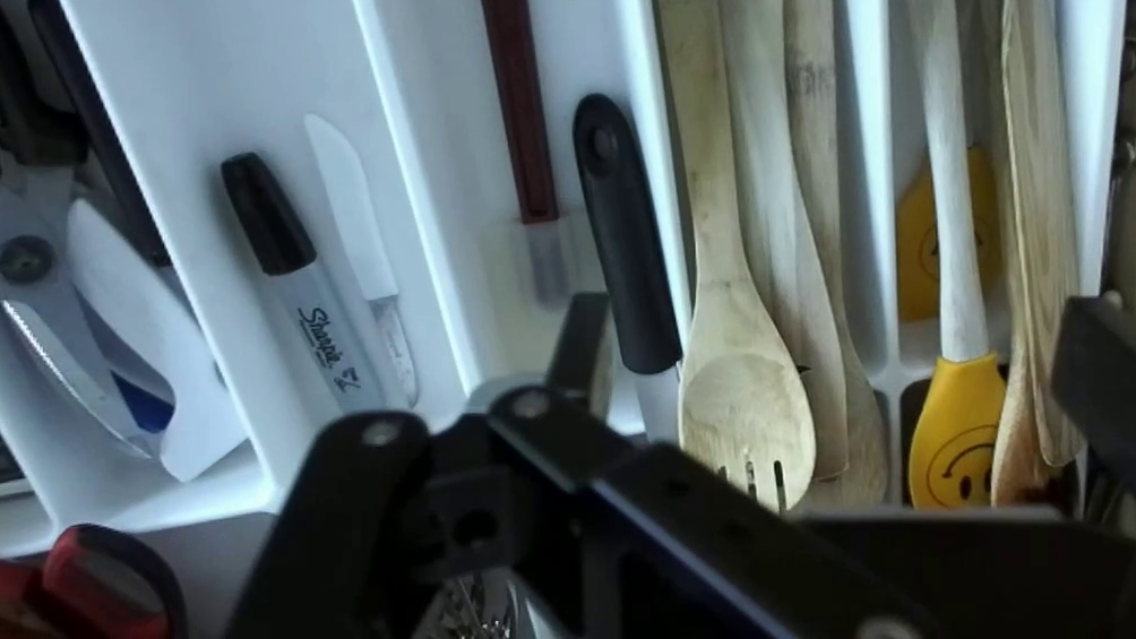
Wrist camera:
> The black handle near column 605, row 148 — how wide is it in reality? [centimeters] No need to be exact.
3 cm.
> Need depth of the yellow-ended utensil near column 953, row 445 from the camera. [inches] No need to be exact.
15 in.
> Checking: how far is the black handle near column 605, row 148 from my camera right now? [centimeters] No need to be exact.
36 cm.
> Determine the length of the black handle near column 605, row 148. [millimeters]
125 mm.
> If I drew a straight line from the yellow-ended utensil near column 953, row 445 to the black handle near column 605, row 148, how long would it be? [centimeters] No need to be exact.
21 cm.
